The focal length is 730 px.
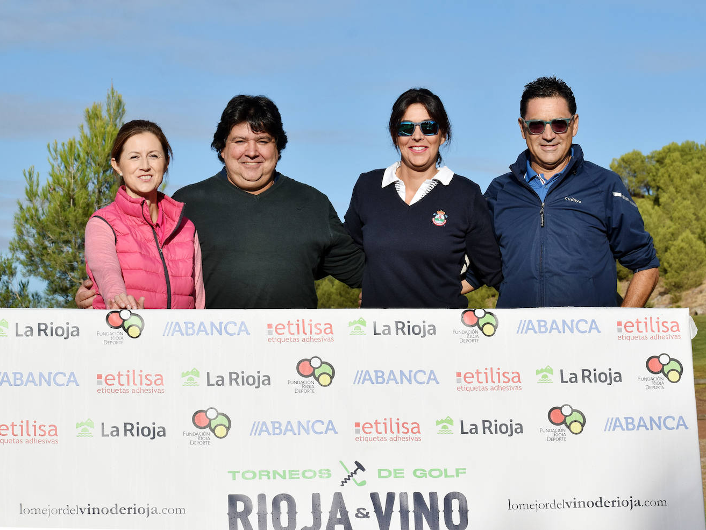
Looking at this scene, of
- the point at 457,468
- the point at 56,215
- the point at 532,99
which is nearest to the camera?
the point at 457,468

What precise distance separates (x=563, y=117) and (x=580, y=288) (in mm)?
986

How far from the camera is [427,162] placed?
426 centimetres

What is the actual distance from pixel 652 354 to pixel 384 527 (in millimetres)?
1582

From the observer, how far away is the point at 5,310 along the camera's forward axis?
360 cm

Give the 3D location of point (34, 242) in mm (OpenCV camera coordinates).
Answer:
(-8998, -638, 20642)

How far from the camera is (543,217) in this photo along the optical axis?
164 inches

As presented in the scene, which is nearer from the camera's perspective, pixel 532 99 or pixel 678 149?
pixel 532 99

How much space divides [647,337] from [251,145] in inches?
94.1

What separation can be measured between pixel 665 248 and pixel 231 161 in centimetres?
3321

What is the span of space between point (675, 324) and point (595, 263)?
0.59 metres

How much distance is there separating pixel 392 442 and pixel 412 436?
99 millimetres

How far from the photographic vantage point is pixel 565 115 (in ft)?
13.8

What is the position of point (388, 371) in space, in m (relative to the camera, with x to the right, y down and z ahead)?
(0.18, 0.53, 3.61)

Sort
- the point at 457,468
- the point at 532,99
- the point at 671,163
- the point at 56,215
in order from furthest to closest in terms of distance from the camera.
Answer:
the point at 671,163 > the point at 56,215 > the point at 532,99 > the point at 457,468

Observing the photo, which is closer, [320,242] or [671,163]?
[320,242]

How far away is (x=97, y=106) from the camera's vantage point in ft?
73.9

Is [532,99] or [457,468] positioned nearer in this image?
[457,468]

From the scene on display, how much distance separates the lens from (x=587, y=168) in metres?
4.29

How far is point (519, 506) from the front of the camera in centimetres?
358

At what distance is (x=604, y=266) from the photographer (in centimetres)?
416

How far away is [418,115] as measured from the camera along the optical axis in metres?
4.22

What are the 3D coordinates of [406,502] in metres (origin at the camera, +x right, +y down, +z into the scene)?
(0.26, 1.15, 3.56)
